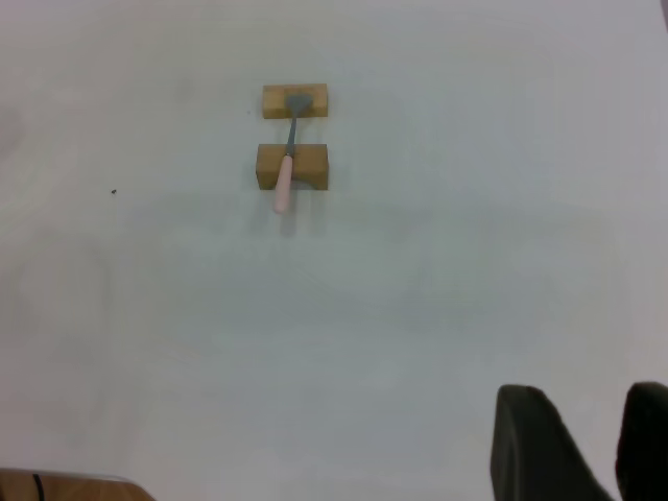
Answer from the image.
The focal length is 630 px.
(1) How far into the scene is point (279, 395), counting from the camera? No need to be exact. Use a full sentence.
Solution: From the viewpoint of this photo, point (279, 395) is 472mm away.
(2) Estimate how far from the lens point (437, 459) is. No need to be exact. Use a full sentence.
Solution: The camera is separated from point (437, 459) by 449mm.
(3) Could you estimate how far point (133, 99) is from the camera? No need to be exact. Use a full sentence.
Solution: Relative to the camera, point (133, 99) sits at a depth of 608mm.
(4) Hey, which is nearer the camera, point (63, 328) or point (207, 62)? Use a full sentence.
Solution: Of the two, point (63, 328) and point (207, 62), the one nearest the camera is point (63, 328).
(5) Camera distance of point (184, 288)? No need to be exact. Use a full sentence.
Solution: The distance from the camera to point (184, 288) comes out to 514mm.
